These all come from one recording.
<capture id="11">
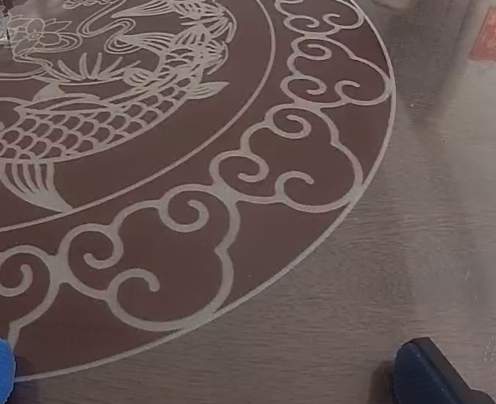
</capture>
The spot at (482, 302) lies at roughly 0.129 m from the camera.
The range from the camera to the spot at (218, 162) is 0.152 m.
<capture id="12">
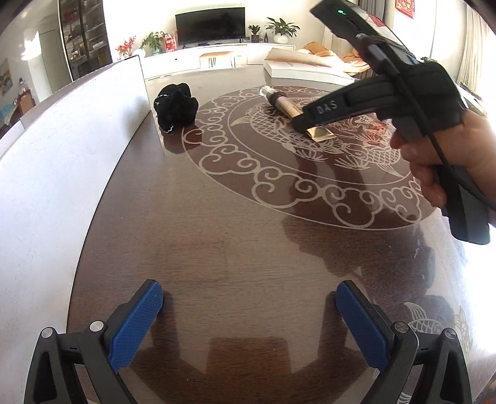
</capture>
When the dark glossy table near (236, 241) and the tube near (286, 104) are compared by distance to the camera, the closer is the dark glossy table.
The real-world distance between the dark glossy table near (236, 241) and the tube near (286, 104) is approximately 0.196 m.
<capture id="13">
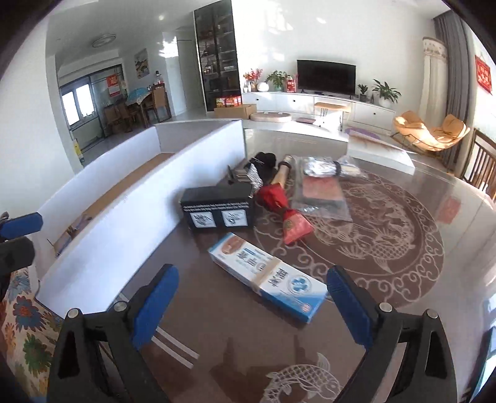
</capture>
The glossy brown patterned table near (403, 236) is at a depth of 0.230 m.
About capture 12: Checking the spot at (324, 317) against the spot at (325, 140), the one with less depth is the spot at (324, 317).
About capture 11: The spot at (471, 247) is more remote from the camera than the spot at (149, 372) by 0.033 m.
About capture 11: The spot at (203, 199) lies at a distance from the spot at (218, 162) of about 0.016 m.
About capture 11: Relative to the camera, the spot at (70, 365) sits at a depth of 0.107 m.
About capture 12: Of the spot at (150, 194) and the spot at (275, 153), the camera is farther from the spot at (275, 153).
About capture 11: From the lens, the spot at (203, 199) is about 0.143 m away.
